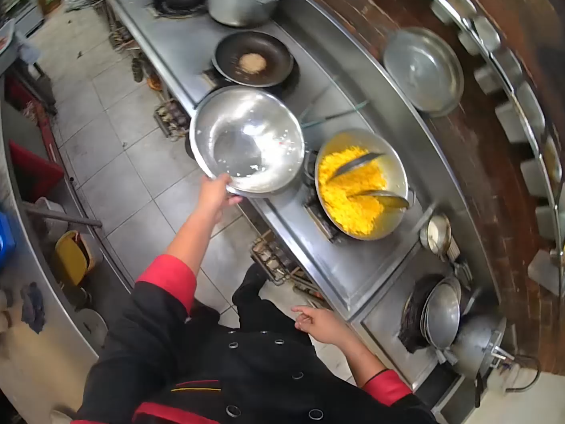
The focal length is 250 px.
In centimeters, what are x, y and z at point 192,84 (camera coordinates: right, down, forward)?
(-31.8, -45.4, 74.9)

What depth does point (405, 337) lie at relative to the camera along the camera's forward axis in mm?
877

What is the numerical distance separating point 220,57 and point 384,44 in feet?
2.002

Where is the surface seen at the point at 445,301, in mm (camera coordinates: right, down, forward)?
(709, 386, 850)

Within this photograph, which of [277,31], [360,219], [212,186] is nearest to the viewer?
[212,186]

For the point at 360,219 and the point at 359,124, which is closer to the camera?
the point at 360,219

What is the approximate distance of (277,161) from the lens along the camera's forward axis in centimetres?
72.7

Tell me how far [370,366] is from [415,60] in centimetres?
89.1

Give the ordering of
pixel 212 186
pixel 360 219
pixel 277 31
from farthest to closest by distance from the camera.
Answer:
1. pixel 277 31
2. pixel 360 219
3. pixel 212 186

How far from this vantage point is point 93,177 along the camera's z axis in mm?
1284

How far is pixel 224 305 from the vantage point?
1388mm

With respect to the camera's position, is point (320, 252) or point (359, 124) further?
point (359, 124)

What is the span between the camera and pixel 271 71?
0.801 metres

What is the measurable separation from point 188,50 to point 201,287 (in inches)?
50.64

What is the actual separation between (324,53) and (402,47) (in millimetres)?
392

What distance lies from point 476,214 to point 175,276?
1066 mm

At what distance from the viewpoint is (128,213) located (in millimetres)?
1307

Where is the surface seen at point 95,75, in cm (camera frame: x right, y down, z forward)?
(-146.0, -107.1, 128.3)

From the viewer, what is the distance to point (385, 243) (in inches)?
34.08

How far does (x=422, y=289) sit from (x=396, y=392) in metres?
0.639

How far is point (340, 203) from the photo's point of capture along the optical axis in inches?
29.53

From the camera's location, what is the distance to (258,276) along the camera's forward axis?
1.415 m
